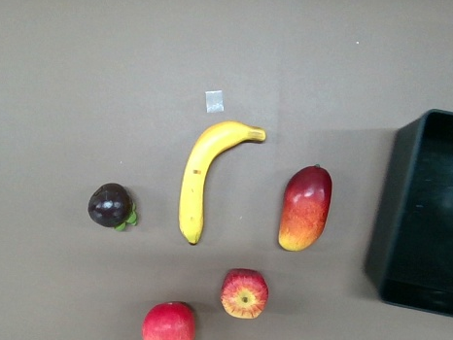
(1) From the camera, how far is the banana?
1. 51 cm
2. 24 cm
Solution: 1
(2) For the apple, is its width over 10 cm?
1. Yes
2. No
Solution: 2
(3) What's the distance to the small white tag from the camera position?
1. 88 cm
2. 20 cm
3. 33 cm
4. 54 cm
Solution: 4
